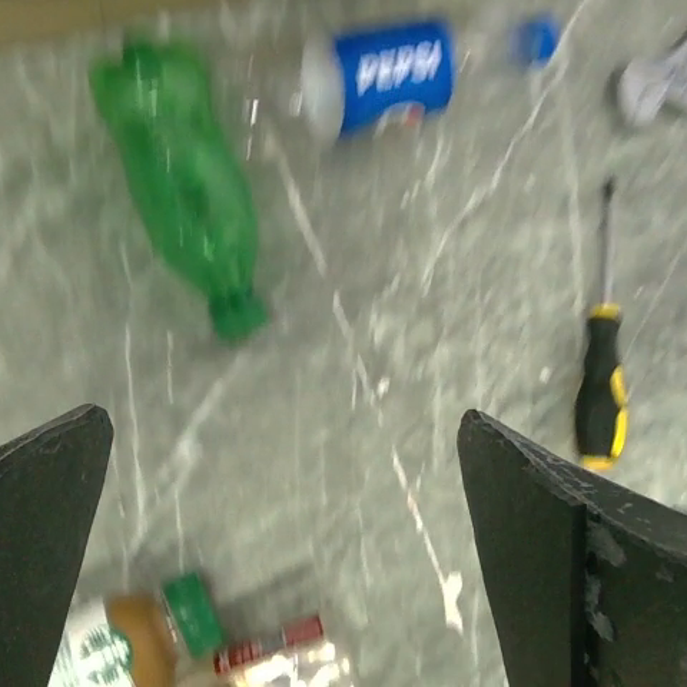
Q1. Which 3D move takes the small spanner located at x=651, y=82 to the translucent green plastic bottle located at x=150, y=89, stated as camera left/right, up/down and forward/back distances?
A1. Left 0.325 m, down 0.061 m, back 0.131 m.

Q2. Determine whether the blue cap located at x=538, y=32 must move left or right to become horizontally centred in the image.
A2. Left.

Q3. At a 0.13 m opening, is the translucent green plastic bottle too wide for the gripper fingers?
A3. No.

